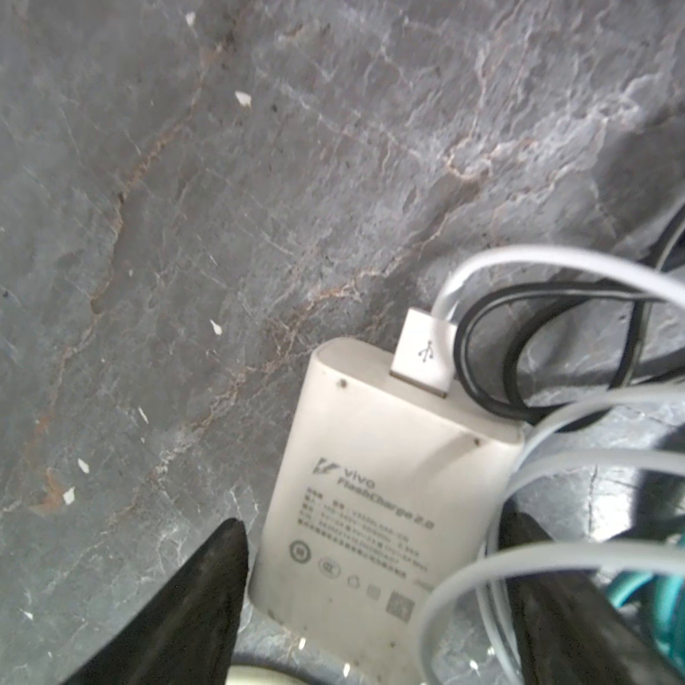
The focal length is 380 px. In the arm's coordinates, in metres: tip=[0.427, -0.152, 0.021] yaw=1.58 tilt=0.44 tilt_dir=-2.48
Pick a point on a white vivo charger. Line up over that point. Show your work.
White vivo charger: at (379, 504)
Spot straight below the gripper: (373, 546)
Gap right in the image ≈ 0.006 m
Gap up in the image ≈ 0.020 m
Image right, in the arm's axes = (cos(yaw), sin(yaw)) = (cos(1.58), sin(1.58)) = (-0.009, 1.000)
Image up, in the arm's axes = (-sin(yaw), cos(yaw)) = (-1.000, -0.009)
Move = gap right × image right + gap up × image up = 0.006 × (-0.009, 1.000) + 0.020 × (-1.000, -0.009) = (-0.020, 0.006) m
Goal = tip + move = (0.427, -0.152) + (-0.020, 0.006) = (0.407, -0.146) m
Length of the move = √((-0.020)² + 0.006²) = 0.021 m
Lined up before moving (within 0.02 m)? 0.021 ≥ 0.02, so no
